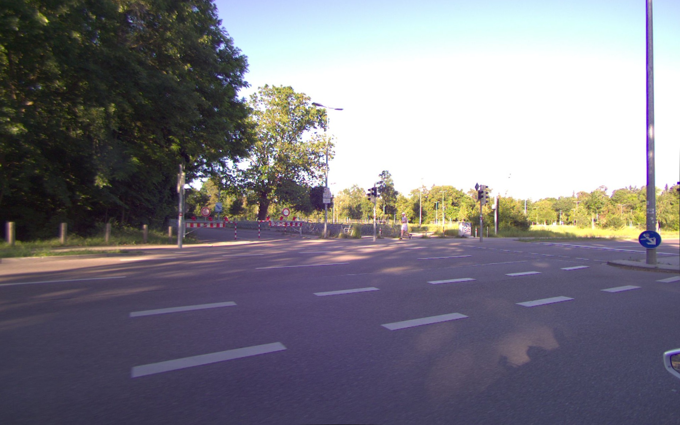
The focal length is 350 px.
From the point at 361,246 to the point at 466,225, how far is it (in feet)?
57.1

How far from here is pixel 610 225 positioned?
47102 millimetres

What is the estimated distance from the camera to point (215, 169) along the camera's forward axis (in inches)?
1065

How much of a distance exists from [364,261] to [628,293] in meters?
6.39

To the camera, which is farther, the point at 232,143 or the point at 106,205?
the point at 232,143

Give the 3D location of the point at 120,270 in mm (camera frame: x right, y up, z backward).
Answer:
(-5152, -1240, -8109)

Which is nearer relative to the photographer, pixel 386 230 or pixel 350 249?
pixel 350 249

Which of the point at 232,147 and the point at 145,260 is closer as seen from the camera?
the point at 145,260

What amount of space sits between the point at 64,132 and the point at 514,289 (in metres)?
17.3

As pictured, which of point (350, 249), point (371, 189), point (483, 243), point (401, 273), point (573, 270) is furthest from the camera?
point (371, 189)

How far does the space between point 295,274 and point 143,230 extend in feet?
39.8

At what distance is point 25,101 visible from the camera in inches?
501

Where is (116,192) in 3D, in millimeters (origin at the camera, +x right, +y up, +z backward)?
(-11573, 1131, -17852)

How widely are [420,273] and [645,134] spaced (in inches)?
375

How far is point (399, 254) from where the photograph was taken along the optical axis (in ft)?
43.0

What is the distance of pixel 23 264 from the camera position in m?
8.47

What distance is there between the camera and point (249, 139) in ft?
89.3

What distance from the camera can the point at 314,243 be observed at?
666 inches

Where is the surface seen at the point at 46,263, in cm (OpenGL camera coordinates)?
(-736, -116, -868)

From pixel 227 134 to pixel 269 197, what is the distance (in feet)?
124

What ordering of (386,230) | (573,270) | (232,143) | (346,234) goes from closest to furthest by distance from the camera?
(573,270), (346,234), (232,143), (386,230)

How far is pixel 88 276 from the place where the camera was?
734 centimetres

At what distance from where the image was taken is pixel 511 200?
130ft
